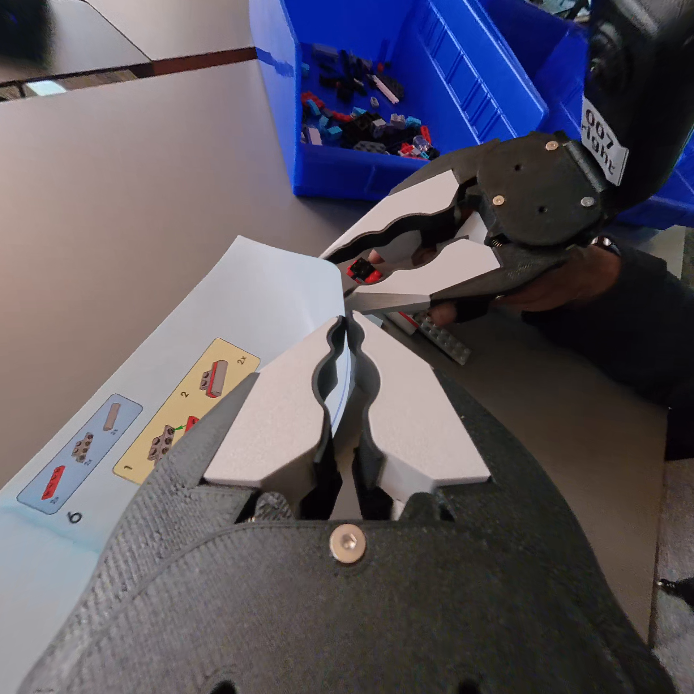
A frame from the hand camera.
For this image, is the grey table at (150, 187) less than 0.38 meters away from the camera? Reply YES or NO.
YES.
Of the light-blue instruction booklet at (262, 300) and the surface at (58, 497), which one is farther from the camera?
Of the surface at (58, 497) and the light-blue instruction booklet at (262, 300), the one farther from the camera is the light-blue instruction booklet at (262, 300).
What's the z-distance of the grey studded plate at (443, 338) from the camera?
The distance from the camera to the grey studded plate at (443, 338) is 0.237 meters.
Distance of the surface at (268, 273) from the lens?
In camera coordinates, the surface at (268, 273) has a depth of 0.218 meters.
Between the blue bin at (375, 176) and the surface at (605, 135), what's closest to the camera?
Comparing how far the blue bin at (375, 176) and the surface at (605, 135) are from the camera, the nearer is the surface at (605, 135).
